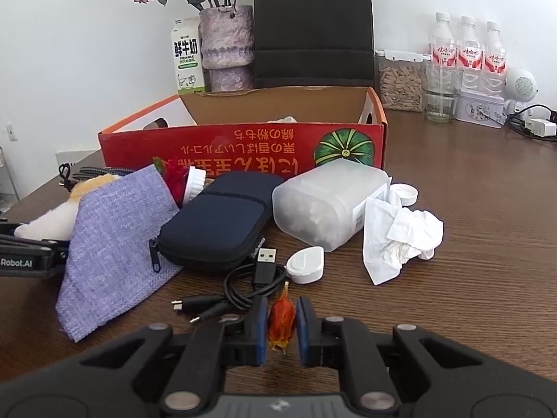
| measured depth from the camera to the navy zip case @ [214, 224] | 23.9 cm |
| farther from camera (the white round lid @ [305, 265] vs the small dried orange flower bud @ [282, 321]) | the white round lid |
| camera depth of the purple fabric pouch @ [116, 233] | 22.8 cm |
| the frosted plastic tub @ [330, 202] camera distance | 23.5 cm |
